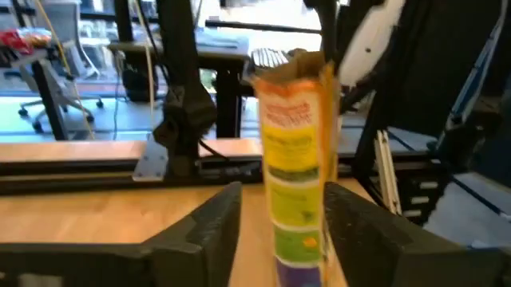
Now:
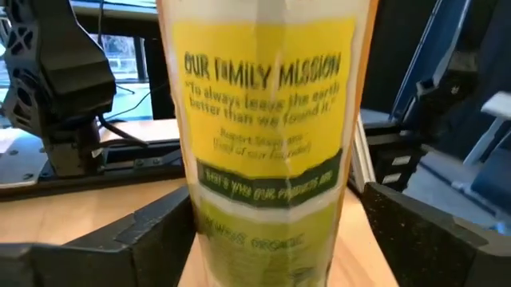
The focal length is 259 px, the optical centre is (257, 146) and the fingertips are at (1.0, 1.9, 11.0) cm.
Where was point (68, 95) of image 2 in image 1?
[194, 127]
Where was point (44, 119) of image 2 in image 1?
[177, 140]
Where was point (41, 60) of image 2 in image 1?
[184, 107]
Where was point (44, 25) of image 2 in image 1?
[187, 87]
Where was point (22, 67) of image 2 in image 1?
[173, 110]
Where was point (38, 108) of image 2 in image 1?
[176, 134]
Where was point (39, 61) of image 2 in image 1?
[183, 108]
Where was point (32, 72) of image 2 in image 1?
[179, 114]
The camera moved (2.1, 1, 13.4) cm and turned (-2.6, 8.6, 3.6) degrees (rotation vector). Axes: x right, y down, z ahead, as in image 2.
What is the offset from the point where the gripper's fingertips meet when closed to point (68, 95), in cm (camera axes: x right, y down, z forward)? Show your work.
Match in image 1: (194, 127)
Lens distortion: small
With the camera's turn undone = (194, 127) rotated by (2.6, -8.6, -3.6) degrees = (149, 119)
Shift in x = 149 - 68 = 81 px
Pixels from centre = 149 - 257 = -108 px
Depth = (focal length * move right - pixels from centre * move ahead) / shift = (259 * 2.1 - (-108) * 13.4) / 81 = (543.9 - (-1447.2)) / 81 = 1991.1 / 81 = 24.6 cm
Right of the camera ≈ -18.2 cm
Down from the camera ≈ -4.9 cm
Offset = (right, down, depth) - fingertips = (-18.2, -4.9, 24.6) - (1.0, 1.9, 11.0) = (-19.2, -6.8, 13.6) cm
Between the fingers? no
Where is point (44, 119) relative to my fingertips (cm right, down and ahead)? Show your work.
Match in image 1: (177, 140)
Lens distortion: small
With the camera's turn undone = (177, 140) rotated by (2.6, -8.6, -3.6) degrees = (131, 134)
Shift in x = 131 - 44 = 87 px
Pixels from centre = 131 - 257 = -126 px
Depth = (focal length * move right - pixels from centre * move ahead) / shift = (259 * 2.1 - (-126) * 13.4) / 87 = (543.9 - (-1688.4)) / 87 = 2232.3 / 87 = 25.7 cm
Right of the camera ≈ -21.5 cm
Down from the camera ≈ -2.6 cm
Offset = (right, down, depth) - fingertips = (-21.5, -2.6, 25.7) - (1.0, 1.9, 11.0) = (-22.5, -4.5, 14.7) cm
Between the fingers? no
